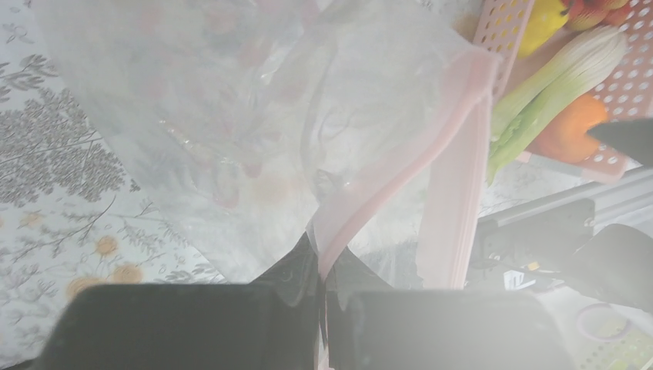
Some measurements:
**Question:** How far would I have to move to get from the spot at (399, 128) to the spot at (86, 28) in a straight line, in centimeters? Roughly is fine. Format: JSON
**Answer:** {"estimate_cm": 32}

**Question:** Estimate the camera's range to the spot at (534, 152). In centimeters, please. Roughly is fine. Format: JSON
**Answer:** {"estimate_cm": 42}

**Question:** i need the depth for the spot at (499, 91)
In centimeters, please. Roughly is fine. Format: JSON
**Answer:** {"estimate_cm": 32}

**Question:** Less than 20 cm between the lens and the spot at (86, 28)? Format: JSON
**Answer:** {"estimate": false}

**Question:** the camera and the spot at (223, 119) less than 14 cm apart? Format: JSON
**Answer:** {"estimate": false}

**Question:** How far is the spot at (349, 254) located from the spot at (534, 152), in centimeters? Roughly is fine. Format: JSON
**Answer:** {"estimate_cm": 41}

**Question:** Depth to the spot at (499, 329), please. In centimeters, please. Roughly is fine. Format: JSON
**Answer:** {"estimate_cm": 3}

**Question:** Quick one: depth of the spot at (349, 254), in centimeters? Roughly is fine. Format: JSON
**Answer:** {"estimate_cm": 11}

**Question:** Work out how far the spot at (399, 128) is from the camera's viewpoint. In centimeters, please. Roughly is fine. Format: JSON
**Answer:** {"estimate_cm": 38}

